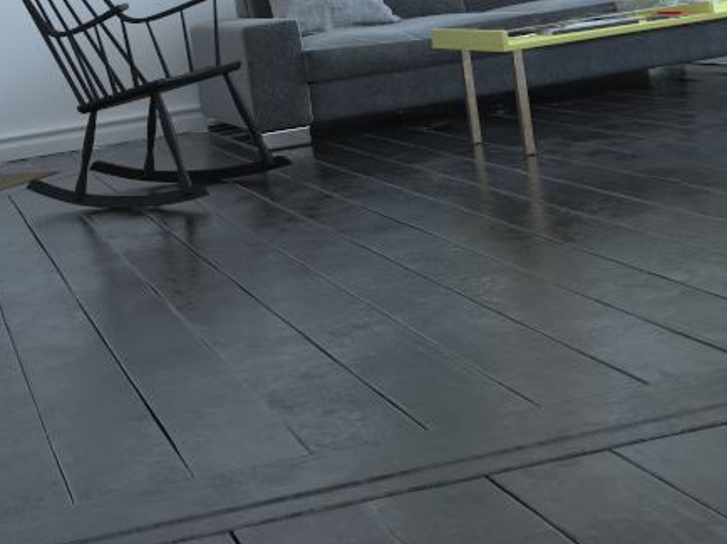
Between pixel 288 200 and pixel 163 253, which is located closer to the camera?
pixel 163 253

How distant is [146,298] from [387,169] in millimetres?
1579

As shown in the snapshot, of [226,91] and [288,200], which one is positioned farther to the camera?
[226,91]

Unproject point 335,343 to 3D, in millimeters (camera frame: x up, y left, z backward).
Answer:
(-127, 53, -2737)

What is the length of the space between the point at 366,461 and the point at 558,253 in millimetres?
1262

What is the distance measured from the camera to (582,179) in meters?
4.11

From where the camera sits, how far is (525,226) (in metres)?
3.58

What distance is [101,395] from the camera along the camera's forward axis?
102 inches

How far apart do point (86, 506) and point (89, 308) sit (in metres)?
1.26

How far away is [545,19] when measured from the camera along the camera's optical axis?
8121mm

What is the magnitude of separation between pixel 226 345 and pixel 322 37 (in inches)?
121

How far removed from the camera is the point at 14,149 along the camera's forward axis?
6.37 m

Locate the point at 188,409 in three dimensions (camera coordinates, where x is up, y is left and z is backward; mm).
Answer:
(-220, 285, -2447)

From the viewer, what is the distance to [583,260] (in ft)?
10.4

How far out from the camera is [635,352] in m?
2.48

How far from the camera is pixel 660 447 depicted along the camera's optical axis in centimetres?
205

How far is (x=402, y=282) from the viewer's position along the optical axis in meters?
3.16

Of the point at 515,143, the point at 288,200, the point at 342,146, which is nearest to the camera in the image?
the point at 288,200

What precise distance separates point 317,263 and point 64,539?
1.58 meters

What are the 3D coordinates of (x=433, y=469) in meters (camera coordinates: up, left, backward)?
(-0.26, -0.09, -2.05)

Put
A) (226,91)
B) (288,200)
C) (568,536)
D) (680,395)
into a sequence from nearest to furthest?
1. (568,536)
2. (680,395)
3. (288,200)
4. (226,91)

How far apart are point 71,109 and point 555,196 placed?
123 inches

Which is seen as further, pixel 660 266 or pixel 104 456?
pixel 660 266
